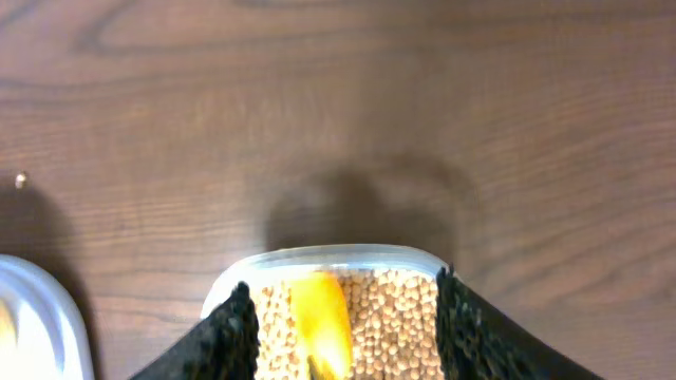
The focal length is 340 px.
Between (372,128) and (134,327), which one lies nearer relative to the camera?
(372,128)

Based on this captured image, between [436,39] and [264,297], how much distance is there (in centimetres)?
21.0

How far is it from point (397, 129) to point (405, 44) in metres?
0.06

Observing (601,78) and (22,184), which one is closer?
(601,78)

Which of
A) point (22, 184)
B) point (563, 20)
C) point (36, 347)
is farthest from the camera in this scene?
point (22, 184)

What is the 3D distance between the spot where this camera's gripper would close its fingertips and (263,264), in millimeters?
115

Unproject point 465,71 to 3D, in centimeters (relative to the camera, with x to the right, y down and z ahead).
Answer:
(9.2, -8.2, 23.9)

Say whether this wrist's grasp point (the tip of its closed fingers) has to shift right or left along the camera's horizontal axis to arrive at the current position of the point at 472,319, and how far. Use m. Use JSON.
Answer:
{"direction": "right", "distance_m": 0.028}

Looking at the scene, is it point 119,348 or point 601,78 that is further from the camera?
point 119,348

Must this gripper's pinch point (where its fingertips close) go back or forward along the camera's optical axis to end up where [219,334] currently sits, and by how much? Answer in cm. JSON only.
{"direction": "back", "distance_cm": 2.0}

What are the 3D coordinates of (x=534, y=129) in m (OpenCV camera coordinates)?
(0.140, -0.041, 0.238)

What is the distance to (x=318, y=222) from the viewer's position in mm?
266

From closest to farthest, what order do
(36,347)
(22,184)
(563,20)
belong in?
(563,20), (36,347), (22,184)

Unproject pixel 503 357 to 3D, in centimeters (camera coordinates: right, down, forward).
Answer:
(2.9, 2.9, 5.9)

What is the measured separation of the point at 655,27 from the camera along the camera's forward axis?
0.22 m

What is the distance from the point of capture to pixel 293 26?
0.823 ft

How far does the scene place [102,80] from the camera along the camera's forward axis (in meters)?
0.27

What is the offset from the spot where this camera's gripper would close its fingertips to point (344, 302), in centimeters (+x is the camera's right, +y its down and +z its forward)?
(0.7, 3.7, 12.2)

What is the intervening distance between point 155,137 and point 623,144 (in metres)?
0.34

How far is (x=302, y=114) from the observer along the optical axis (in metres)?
0.26

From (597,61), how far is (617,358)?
0.21 m

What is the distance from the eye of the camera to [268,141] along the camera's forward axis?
0.26m

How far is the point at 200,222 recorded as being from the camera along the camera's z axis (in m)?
0.28

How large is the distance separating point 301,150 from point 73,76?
7.83 inches

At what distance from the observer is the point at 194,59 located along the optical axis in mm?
263

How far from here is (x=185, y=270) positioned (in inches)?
11.22
